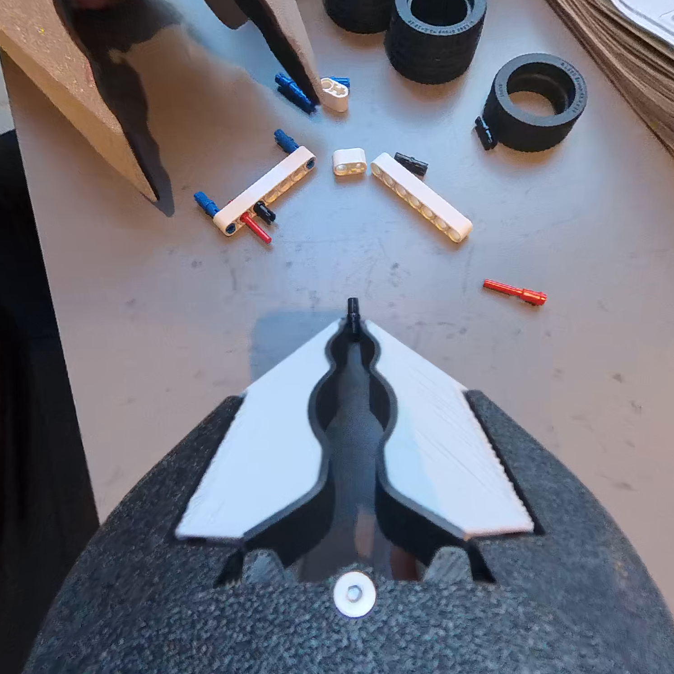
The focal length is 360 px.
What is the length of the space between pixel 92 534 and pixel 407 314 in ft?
0.727

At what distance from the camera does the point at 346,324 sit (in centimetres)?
13.7

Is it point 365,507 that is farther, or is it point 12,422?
point 12,422

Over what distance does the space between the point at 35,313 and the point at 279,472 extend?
286 mm

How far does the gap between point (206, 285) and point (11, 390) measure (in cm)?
18.8

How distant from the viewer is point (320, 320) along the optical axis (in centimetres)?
15.7

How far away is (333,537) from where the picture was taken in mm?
131

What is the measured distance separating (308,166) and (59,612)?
6.82 inches

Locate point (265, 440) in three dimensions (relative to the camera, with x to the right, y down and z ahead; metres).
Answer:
(-0.016, 0.024, 0.082)

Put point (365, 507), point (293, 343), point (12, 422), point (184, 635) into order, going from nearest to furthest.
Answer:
1. point (184, 635)
2. point (365, 507)
3. point (293, 343)
4. point (12, 422)

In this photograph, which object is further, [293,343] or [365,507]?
[293,343]

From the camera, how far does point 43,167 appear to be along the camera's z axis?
0.614 feet

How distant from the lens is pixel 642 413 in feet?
0.449

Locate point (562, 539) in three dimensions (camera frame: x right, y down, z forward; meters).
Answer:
(0.039, 0.035, 0.058)

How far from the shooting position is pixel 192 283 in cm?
16.6

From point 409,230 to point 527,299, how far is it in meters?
0.060

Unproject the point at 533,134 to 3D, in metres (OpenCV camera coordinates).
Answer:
(0.089, -0.091, 0.166)

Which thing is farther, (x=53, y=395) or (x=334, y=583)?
(x=53, y=395)

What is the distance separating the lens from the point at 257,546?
0.061 metres

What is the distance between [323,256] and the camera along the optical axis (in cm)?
16.6

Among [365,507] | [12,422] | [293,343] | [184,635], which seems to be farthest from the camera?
[12,422]

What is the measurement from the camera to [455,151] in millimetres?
177

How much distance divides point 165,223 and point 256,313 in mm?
62
